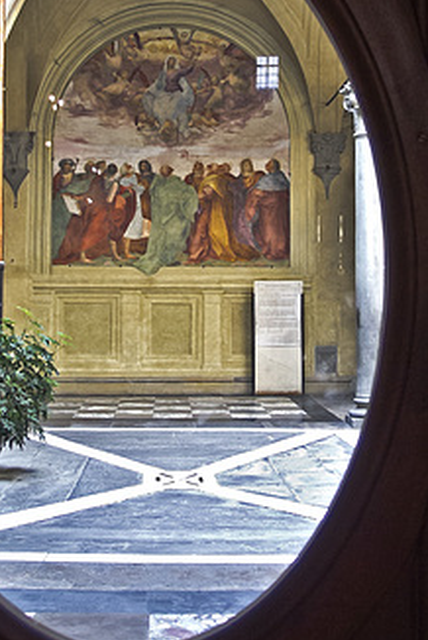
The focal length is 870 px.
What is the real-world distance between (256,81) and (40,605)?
1027 centimetres

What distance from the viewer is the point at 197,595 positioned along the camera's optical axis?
3.10 meters

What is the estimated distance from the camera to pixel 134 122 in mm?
12217

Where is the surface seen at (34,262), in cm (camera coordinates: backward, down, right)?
(-1176, -79, -246)

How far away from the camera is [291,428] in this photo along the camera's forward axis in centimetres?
851

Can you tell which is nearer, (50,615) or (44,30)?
(50,615)

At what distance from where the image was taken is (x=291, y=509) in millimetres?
4797

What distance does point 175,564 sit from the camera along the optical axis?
359cm

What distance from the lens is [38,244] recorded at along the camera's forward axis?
38.6 feet

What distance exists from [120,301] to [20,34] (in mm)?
3826

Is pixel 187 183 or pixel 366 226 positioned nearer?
pixel 366 226

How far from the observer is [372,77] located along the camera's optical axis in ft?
3.04

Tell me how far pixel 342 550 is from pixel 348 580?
30mm

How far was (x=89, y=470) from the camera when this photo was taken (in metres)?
6.06

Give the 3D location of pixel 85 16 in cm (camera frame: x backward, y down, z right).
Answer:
(-1138, -409, -173)

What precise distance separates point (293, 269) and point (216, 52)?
10.8 feet

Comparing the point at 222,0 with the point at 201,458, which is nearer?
the point at 201,458

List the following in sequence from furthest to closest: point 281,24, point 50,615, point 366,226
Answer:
point 281,24, point 366,226, point 50,615

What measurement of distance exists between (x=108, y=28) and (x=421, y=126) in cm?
1149

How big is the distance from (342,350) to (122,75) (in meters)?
4.93

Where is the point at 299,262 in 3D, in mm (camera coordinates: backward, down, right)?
(-12133, -812, 1172)

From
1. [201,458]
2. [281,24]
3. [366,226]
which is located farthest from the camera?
[281,24]

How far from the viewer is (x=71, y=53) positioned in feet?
37.9
